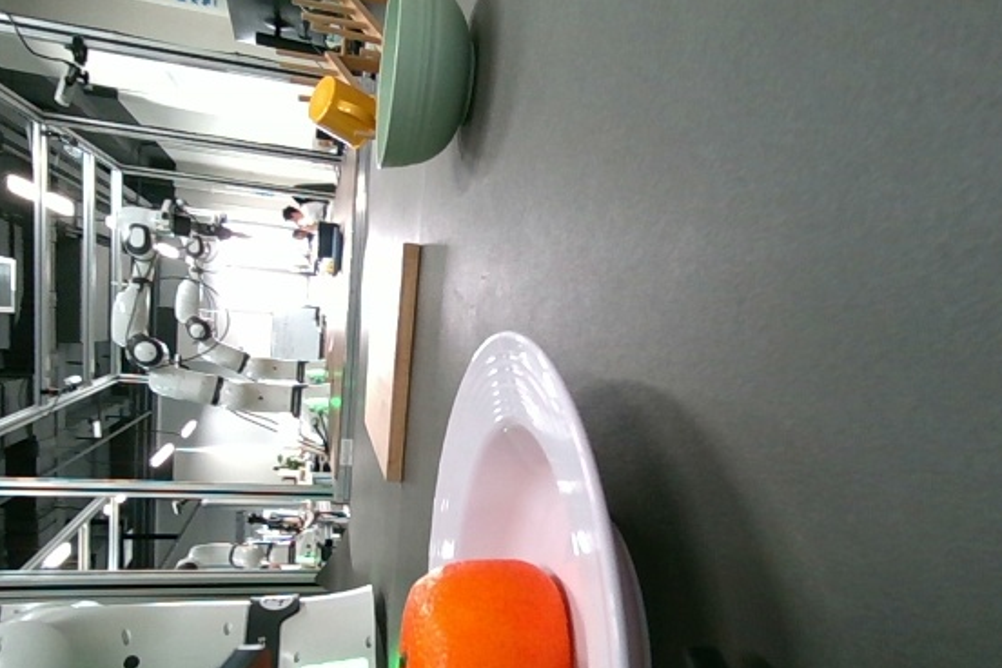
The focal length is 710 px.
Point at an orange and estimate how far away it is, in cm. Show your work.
Position in the image: (487, 636)
Opposite edges: (400, 657), (572, 657)
Apparent size = 572 - 400 = 172 px
Physical size ≈ 5.8 cm
Distance from the camera = focal length * physical size / apparent size = 710 * 5.8 / 172 = 23.9 cm
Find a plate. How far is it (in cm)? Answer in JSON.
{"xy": [518, 489], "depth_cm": 28.0}
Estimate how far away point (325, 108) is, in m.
0.900
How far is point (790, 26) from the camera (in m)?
0.156
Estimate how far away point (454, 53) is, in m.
0.451
